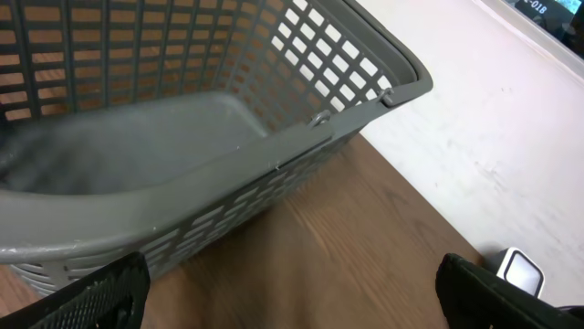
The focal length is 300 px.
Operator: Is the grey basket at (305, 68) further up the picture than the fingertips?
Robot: yes
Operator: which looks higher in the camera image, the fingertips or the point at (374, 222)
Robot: the point at (374, 222)
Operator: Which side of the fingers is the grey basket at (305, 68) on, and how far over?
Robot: right by 16 millimetres
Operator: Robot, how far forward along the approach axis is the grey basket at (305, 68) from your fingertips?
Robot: about 391 millimetres
